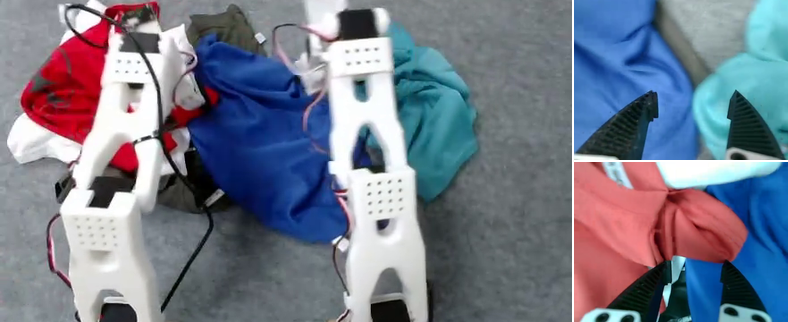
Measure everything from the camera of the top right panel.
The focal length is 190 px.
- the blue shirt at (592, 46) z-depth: 6.8 in
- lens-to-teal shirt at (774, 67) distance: 7.2 in
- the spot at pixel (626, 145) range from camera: 3.4 in
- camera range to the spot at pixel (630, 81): 7.2 in
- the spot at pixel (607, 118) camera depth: 7.6 in
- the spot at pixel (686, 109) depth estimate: 7.7 in
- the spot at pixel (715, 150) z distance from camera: 7.5 in
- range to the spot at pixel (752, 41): 7.1 in
